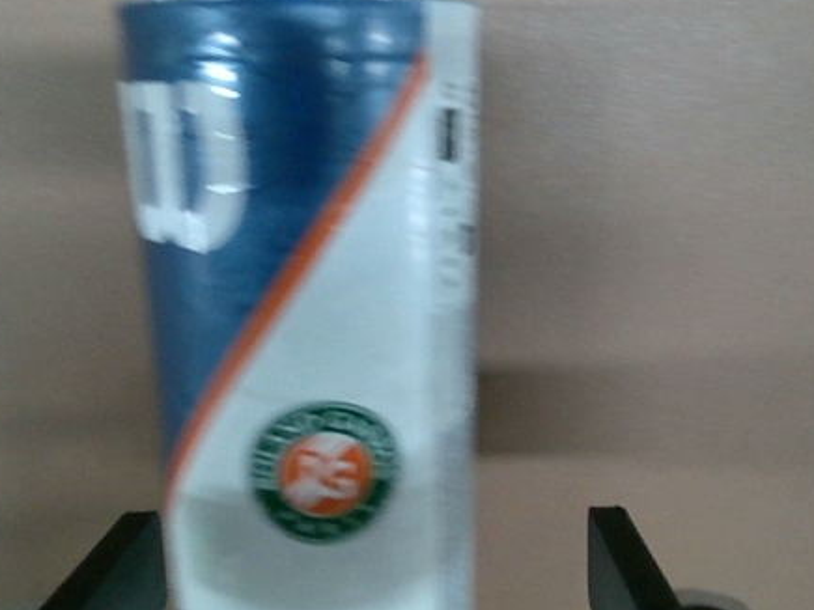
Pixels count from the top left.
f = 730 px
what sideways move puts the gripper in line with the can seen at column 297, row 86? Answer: 0.009 m to the left, roughly.
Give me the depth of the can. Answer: Somewhere near 0.113 m.
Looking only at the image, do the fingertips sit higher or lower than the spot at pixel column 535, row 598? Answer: In the image, the fingertips appear higher than the spot at pixel column 535, row 598.
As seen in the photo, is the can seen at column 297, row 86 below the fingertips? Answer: No.
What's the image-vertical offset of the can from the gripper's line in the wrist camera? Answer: Target offset 0.092 m up.
